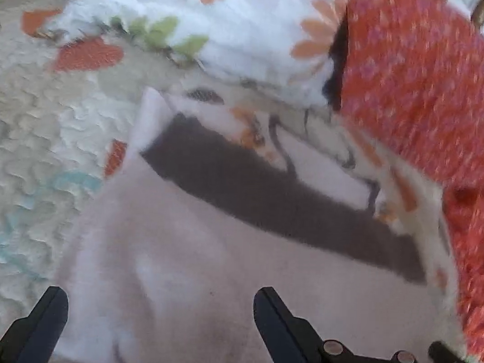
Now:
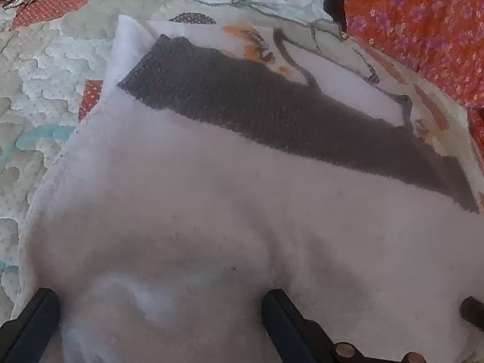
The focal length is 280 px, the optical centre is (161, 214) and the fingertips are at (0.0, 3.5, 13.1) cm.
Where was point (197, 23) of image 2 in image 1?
[208, 101]
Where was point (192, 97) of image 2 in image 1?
[192, 172]
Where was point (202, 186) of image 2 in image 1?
[188, 244]
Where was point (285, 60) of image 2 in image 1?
[273, 145]
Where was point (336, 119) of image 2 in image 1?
[302, 202]
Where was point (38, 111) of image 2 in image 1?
[72, 158]
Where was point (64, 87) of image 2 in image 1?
[95, 142]
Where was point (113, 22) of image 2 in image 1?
[140, 88]
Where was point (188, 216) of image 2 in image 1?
[180, 268]
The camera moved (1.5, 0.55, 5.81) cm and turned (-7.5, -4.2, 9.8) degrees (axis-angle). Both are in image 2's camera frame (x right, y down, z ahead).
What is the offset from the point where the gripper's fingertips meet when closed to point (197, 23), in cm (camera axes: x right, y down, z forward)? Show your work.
In image 1: (208, 101)
Lens distortion: too large to triangulate
Depth ≈ 23.6 cm
Right of the camera ≈ 3.7 cm
Down from the camera ≈ -19.5 cm
From the fingertips = (right, down, depth) - fingertips = (3.7, -19.5, 23.6) - (0.0, 3.5, 13.1) = (3.7, -23.0, 10.5) cm
Between the fingers? no
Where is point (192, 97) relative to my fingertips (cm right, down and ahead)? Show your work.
In image 1: (192, 172)
Lens distortion: too large to triangulate
Depth ≈ 17.4 cm
Right of the camera ≈ 2.1 cm
Down from the camera ≈ -7.8 cm
From the fingertips = (right, down, depth) - fingertips = (2.1, -7.8, 17.4) - (0.0, 3.5, 13.1) = (2.1, -11.3, 4.3) cm
Between the fingers? no
